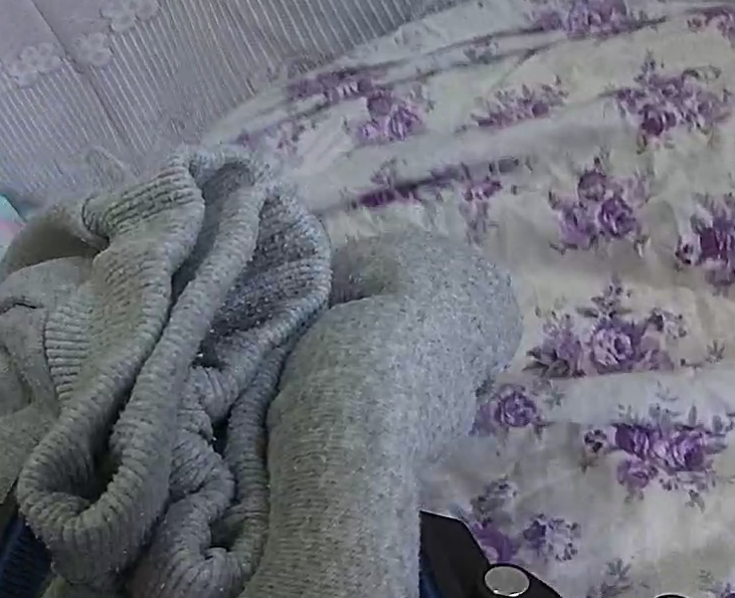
Q1. what depth is the pants at (241, 452) at
(in centimetres) Round it.
A1. Looks like 10 centimeters.

Q2. Which lies at the greater depth: point (698, 259) or point (99, 53)?
A2. Point (99, 53) lies farther out.

Q3. what's the real distance the pants at (241, 452) to point (99, 53)
(in centimetres) Round it.
A3. I get 43 centimeters.

Q4. Which lies at a shorter distance from the camera: point (671, 141) or point (243, 534)?
A4. That's point (243, 534).

